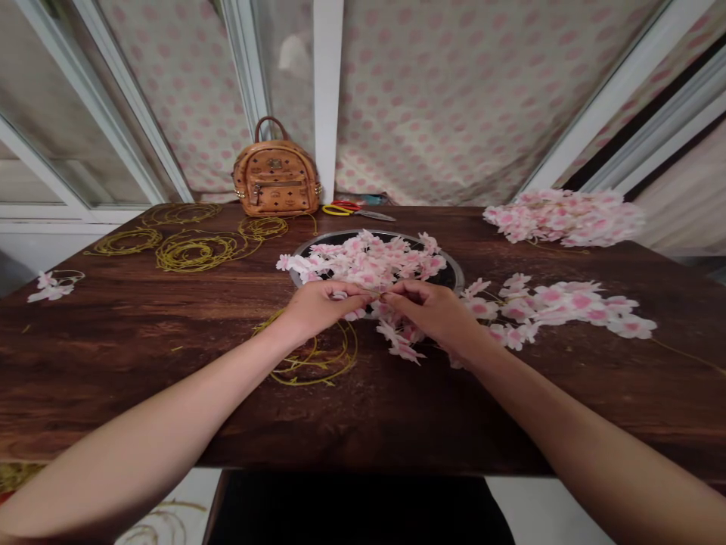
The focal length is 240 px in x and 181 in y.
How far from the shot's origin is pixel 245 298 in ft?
1.139

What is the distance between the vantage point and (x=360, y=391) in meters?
0.266

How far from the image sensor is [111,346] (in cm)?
25.5

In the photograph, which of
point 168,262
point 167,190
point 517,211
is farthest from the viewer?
point 167,190

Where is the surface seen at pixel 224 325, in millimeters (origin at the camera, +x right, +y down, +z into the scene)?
(-194, 99, 303)

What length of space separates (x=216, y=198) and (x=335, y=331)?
0.764 m

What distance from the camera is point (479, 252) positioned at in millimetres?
536

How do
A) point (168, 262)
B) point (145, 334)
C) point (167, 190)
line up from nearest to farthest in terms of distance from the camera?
point (145, 334)
point (168, 262)
point (167, 190)

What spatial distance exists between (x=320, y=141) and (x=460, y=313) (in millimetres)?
583

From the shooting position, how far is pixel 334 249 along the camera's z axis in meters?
0.422

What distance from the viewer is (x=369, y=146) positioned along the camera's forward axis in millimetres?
663

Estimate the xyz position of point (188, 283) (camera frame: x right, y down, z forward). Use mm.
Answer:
(-296, 25, 356)

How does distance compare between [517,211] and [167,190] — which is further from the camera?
[167,190]

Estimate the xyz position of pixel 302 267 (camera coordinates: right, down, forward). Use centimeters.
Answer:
(-9.7, -1.0, 36.2)

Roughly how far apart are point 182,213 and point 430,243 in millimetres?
620

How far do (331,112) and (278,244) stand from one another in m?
0.399

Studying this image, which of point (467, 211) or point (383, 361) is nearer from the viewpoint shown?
point (383, 361)

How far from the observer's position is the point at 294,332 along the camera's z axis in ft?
0.737

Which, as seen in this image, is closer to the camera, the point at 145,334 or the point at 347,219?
the point at 145,334

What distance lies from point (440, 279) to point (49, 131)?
106.0 cm

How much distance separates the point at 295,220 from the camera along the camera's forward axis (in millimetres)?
563

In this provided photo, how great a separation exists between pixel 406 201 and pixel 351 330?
0.714 m

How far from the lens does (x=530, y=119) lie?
2.132 ft
